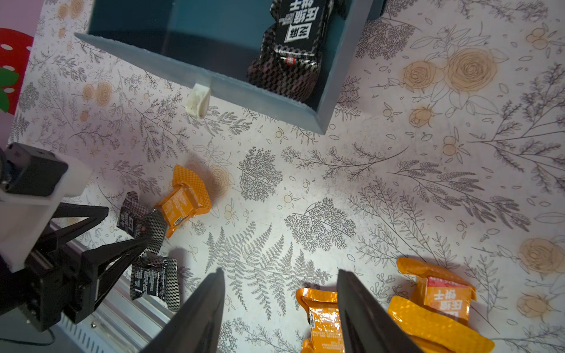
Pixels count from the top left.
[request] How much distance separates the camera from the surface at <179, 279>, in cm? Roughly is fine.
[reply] 27 cm
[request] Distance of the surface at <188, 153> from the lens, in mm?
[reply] 277 mm
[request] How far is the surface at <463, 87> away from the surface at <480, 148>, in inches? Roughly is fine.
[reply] 2 in
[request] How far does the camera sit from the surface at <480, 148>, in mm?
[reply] 181 mm
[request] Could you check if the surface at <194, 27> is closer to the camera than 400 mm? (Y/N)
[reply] Y
